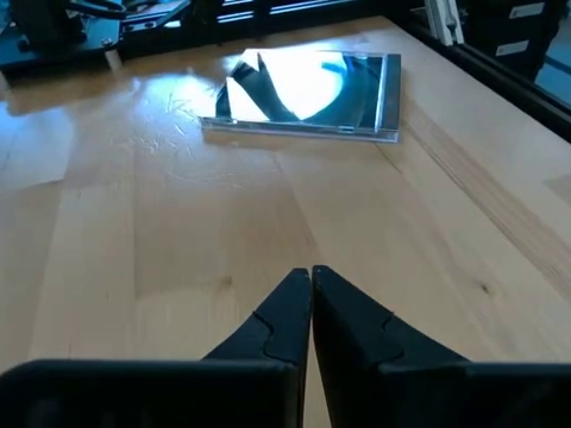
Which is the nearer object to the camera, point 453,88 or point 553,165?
point 553,165

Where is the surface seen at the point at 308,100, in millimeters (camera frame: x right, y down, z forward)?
(18, -90, 308)

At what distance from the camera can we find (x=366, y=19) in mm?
460

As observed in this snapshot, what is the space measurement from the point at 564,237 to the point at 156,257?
21.5 cm

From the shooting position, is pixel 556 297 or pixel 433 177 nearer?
pixel 556 297

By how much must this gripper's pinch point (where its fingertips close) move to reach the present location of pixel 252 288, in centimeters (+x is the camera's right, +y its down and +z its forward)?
(-2.4, 1.6, 7.9)

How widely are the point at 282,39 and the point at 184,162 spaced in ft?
0.74

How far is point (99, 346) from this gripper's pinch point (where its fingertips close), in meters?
0.11

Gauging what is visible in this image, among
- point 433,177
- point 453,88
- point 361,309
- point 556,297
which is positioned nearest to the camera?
point 361,309

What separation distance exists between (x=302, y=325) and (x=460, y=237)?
162 mm

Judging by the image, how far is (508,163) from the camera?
249 millimetres

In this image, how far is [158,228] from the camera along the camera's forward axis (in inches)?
8.67

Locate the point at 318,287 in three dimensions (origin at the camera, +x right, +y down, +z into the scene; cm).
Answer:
(0.7, 1.7, 8.9)

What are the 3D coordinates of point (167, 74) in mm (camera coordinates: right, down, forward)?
(-112, -132, 363)

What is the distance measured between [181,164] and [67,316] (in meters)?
0.12

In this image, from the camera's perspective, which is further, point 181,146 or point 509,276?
point 181,146

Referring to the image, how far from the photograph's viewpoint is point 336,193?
0.770 feet

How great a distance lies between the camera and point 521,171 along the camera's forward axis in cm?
24.3

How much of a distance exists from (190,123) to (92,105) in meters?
0.10

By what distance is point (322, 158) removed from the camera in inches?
10.22

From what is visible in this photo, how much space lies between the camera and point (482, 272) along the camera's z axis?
0.615ft

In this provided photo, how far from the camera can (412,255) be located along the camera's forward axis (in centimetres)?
19.8

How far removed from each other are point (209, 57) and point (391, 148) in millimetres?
224

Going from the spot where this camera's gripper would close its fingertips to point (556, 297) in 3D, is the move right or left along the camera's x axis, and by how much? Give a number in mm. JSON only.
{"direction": "right", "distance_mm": 115}

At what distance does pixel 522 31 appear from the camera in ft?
1.88

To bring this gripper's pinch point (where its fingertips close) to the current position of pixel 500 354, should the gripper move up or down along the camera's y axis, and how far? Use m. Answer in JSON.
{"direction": "down", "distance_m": 0.037}

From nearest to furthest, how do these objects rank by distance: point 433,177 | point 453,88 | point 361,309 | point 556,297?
point 361,309 → point 556,297 → point 433,177 → point 453,88
